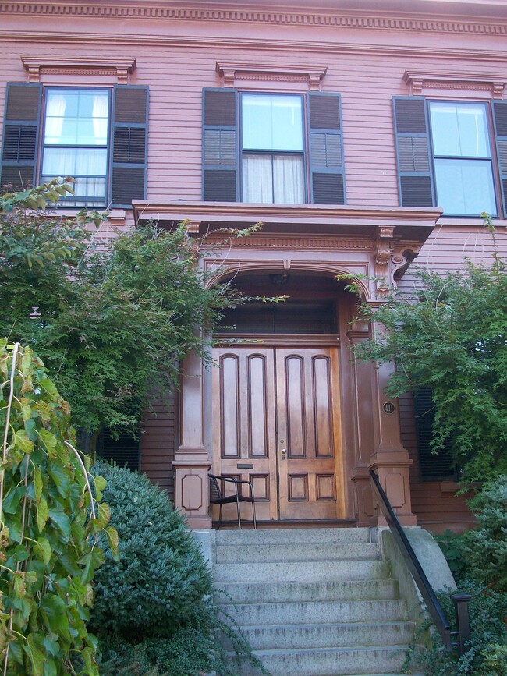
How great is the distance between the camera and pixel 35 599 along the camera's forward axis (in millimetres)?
3555

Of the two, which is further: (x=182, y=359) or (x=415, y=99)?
(x=415, y=99)

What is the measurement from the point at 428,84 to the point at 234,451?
20.6 ft

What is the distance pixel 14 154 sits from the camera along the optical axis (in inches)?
435

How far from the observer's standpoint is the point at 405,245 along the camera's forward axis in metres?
9.71

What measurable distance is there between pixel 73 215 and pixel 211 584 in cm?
566

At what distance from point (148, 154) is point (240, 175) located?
4.39 ft

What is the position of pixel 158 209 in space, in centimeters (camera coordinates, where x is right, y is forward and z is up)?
(-111, 920, 150)

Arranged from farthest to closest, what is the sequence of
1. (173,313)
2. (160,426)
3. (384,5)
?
1. (384,5)
2. (160,426)
3. (173,313)

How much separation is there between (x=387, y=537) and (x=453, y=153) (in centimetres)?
616

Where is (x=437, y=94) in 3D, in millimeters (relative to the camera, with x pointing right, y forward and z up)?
(2773, 11891, 3674)

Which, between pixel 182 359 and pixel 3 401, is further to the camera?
pixel 182 359

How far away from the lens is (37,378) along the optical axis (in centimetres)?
393

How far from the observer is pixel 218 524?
380 inches

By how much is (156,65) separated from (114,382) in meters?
5.93

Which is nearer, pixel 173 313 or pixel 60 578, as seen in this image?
pixel 60 578

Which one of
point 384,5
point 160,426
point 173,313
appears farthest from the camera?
point 384,5

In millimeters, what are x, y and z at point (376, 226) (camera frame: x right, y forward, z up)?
(1466, 9398, 1331)

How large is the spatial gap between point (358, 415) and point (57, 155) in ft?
18.3

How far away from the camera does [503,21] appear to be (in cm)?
1220

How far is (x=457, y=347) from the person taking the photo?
808cm

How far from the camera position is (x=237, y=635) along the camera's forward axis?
264 inches

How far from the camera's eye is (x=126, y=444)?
9.91 m
